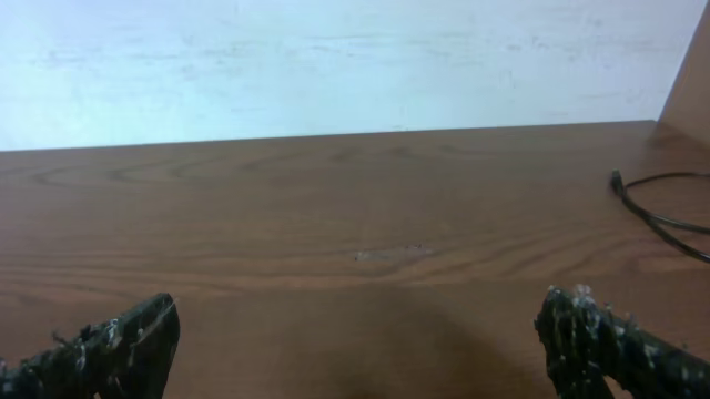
In this image, the depth of the spot at pixel (196, 72) is roughly 553 mm.
Of the spot at pixel (359, 334) and the spot at pixel (336, 52), the one nearer the lens is the spot at pixel (359, 334).
The 3D distance between the spot at pixel (626, 94) and the spot at pixel (620, 306) comes to 465 mm.
